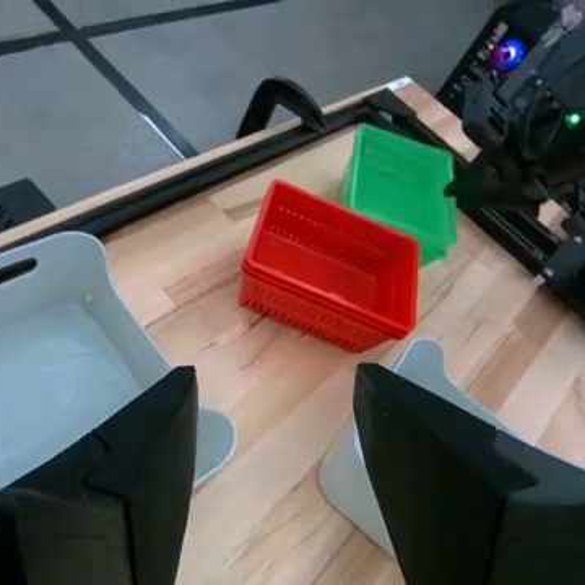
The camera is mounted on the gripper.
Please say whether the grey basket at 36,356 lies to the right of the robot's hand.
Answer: Nope.
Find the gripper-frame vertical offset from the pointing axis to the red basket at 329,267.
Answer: The up/down offset of the red basket at 329,267 from the tool axis, in the end effector's frame, is 98 millimetres down.
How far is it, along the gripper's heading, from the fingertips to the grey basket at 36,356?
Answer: That'd be 260 millimetres.
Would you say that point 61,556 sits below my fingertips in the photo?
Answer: Yep.
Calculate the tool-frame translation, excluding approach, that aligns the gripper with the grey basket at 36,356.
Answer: It's 155 millimetres to the left and 121 millimetres down.
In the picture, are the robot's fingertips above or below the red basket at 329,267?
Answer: In the picture, the robot's fingertips are below the red basket at 329,267.
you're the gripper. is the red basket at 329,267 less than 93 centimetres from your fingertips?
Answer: Yep.
